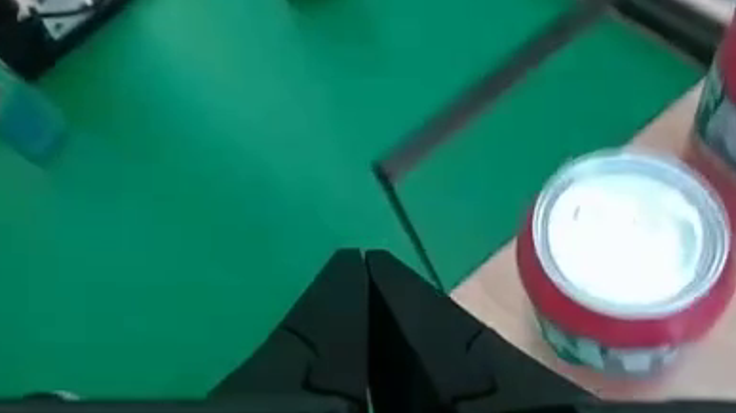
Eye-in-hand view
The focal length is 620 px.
### between the spot at (162, 145) and the spot at (362, 314) which is further from camera
spot at (162, 145)

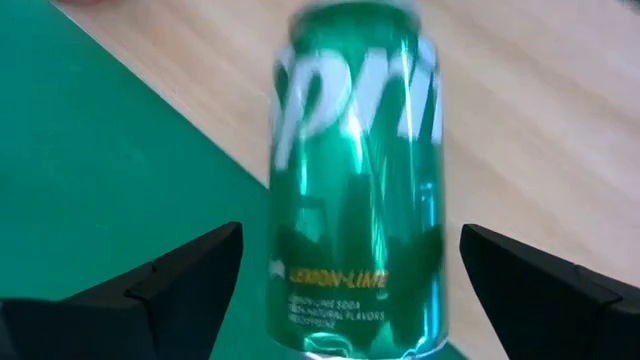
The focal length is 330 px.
### between the spot at (348, 173) and the spot at (471, 204) which is further from camera
spot at (471, 204)

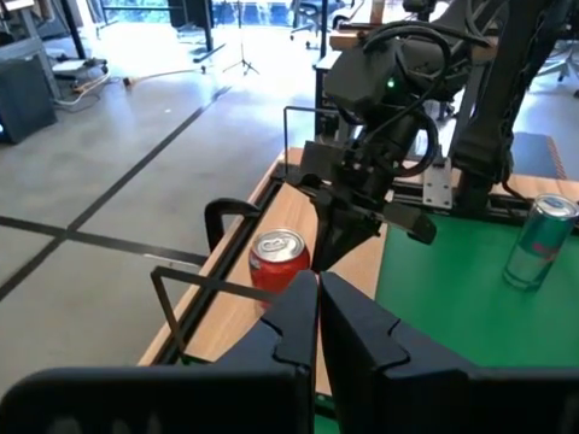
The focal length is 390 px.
### between the spot at (468, 235) and the spot at (167, 139) which is further from camera
spot at (167, 139)

